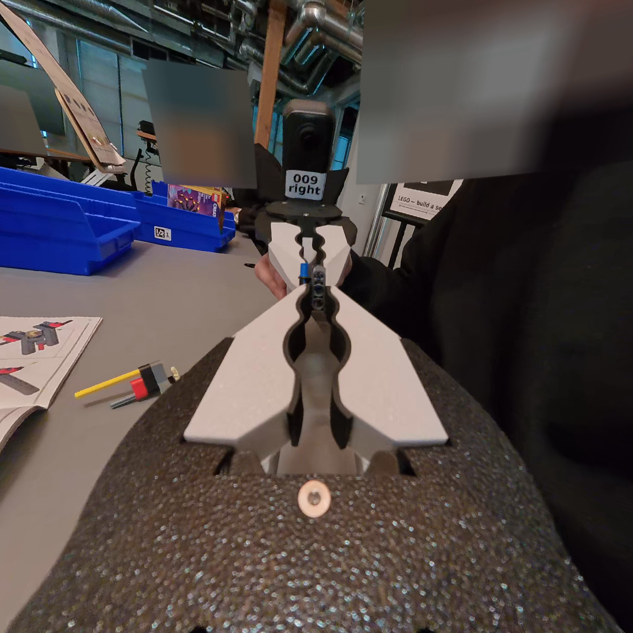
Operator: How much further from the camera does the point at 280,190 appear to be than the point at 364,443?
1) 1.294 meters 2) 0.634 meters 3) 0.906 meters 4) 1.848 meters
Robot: 1
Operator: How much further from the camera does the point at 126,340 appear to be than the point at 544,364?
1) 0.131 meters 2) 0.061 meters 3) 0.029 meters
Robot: 2
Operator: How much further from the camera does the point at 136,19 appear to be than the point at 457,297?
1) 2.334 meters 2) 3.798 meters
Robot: 2
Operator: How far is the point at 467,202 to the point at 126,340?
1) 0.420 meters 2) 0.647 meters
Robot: 1
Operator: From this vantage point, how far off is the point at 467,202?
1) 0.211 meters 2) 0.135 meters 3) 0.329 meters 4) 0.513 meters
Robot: 3
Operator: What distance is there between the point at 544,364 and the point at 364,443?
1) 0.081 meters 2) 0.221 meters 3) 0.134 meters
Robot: 2
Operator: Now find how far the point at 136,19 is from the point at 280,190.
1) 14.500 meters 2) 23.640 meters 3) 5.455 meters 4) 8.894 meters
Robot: 3
